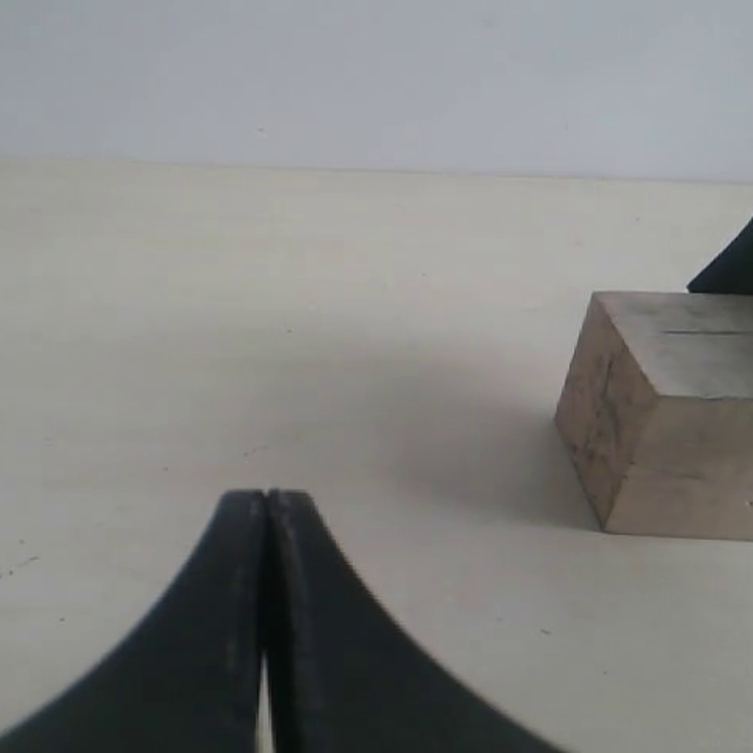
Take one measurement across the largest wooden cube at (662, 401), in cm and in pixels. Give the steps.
True size: about 10.4 cm
Endpoints: (662, 294), (662, 535)
Size in the image = 535 - 294 = 241 px
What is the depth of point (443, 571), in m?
0.317
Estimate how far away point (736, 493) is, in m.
0.317
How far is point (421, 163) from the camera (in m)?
0.661
